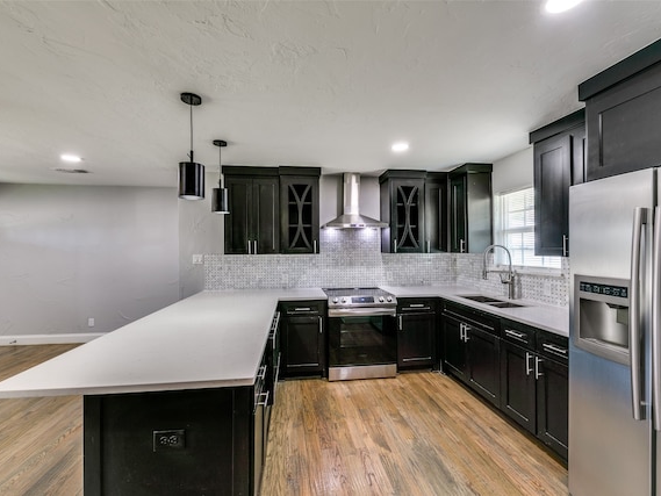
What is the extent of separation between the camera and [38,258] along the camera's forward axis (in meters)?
4.79

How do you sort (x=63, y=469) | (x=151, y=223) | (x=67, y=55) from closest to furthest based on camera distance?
(x=67, y=55)
(x=63, y=469)
(x=151, y=223)

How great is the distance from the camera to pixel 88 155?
3.24 m

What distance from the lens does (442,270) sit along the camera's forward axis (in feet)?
14.5

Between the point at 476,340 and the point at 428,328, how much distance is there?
0.72 m

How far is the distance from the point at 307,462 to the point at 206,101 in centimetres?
253

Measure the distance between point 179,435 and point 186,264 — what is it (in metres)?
3.49

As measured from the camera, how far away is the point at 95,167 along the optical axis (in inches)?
149

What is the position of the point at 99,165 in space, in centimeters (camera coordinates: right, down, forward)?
(-279, -99, 367)

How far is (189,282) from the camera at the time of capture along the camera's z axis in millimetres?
4682

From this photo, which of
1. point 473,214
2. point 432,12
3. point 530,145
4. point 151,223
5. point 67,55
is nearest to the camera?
point 432,12

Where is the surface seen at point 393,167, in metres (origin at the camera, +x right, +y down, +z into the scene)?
(0.79, -1.01, 3.89)

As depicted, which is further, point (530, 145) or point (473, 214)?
point (473, 214)

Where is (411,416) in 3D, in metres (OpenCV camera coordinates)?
(0.71, 1.48, 2.71)

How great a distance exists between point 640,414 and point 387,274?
10.0ft

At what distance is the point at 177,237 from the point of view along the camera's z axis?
16.5ft

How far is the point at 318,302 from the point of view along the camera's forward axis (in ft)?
11.4

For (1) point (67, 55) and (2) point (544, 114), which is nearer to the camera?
(1) point (67, 55)

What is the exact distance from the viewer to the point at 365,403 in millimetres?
2940

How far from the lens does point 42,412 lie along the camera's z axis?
9.16 ft

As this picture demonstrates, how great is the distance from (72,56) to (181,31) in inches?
26.2

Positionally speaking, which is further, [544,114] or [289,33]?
[544,114]

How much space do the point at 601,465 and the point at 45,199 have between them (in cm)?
694
